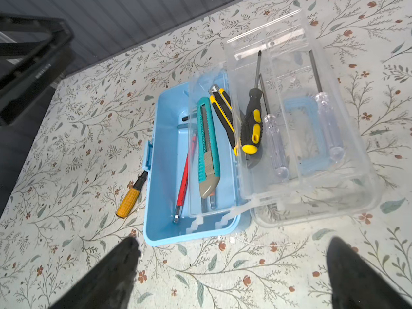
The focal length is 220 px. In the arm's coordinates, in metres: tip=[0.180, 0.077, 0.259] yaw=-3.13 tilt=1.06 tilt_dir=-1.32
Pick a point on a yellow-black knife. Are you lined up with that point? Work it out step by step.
Yellow-black knife: pixel (223, 114)
Going straight down, the gripper lands at: (306, 260)
Gap right in the image ≈ -0.081 m
Gap up in the image ≈ 0.184 m
Image right, in the arm's axes = (cos(yaw), sin(yaw)) = (cos(-3.13), sin(-3.13)) = (-1.000, -0.012)
Image up, in the arm's axes = (-sin(yaw), cos(yaw)) = (0.012, -1.000)
Move = gap right · image right + gap up · image up = -0.081 · (-1.000, -0.012) + 0.184 · (0.012, -1.000) = (0.083, -0.183) m
Target = tip + move = (0.180, 0.077) + (0.083, -0.183) = (0.263, -0.106) m
Length of the move = √(0.083² + (-0.183)²) = 0.201 m
Lined up (within 0.02 m)? 0.201 ≥ 0.02, so no
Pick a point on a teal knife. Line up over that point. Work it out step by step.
Teal knife: pixel (206, 136)
Going straight down, the gripper lands at: (306, 260)
Gap right in the image ≈ -0.112 m
Gap up in the image ≈ 0.157 m
Image right, in the arm's axes = (cos(yaw), sin(yaw)) = (cos(-3.13), sin(-3.13)) = (-1.000, -0.012)
Image up, in the arm's axes = (-sin(yaw), cos(yaw)) = (0.012, -1.000)
Move = gap right · image right + gap up · image up = -0.112 · (-1.000, -0.012) + 0.157 · (0.012, -1.000) = (0.114, -0.156) m
Target = tip + move = (0.180, 0.077) + (0.114, -0.156) = (0.294, -0.079) m
Length of the move = √(0.114² + (-0.156)²) = 0.193 m
Already lined up (within 0.02 m)? 0.193 ≥ 0.02, so no
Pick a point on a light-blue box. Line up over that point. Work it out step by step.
Light-blue box: pixel (168, 150)
Going straight down, the gripper lands at: (306, 260)
Gap right in the image ≈ -0.230 m
Gap up in the image ≈ 0.181 m
Image right, in the arm's axes = (cos(yaw), sin(yaw)) = (cos(-3.13), sin(-3.13)) = (-1.000, -0.012)
Image up, in the arm's axes = (-sin(yaw), cos(yaw)) = (0.012, -1.000)
Move = gap right · image right + gap up · image up = -0.230 · (-1.000, -0.012) + 0.181 · (0.012, -1.000) = (0.232, -0.178) m
Target = tip + move = (0.180, 0.077) + (0.232, -0.178) = (0.412, -0.101) m
Length of the move = √(0.232² + (-0.178)²) = 0.292 m
Already lined up (within 0.02 m)? 0.292 ≥ 0.02, so no
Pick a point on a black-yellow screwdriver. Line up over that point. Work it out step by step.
Black-yellow screwdriver: pixel (250, 122)
Going straight down, the gripper lands at: (306, 260)
Gap right in the image ≈ -0.023 m
Gap up in the image ≈ 0.131 m
Image right, in the arm's axes = (cos(yaw), sin(yaw)) = (cos(-3.13), sin(-3.13)) = (-1.000, -0.012)
Image up, in the arm's axes = (-sin(yaw), cos(yaw)) = (0.012, -1.000)
Move = gap right · image right + gap up · image up = -0.023 · (-1.000, -0.012) + 0.131 · (0.012, -1.000) = (0.025, -0.131) m
Target = tip + move = (0.180, 0.077) + (0.025, -0.131) = (0.205, -0.054) m
Length of the move = √(0.025² + (-0.131)²) = 0.133 m
Already lined up (within 0.02 m)? 0.133 ≥ 0.02, so no
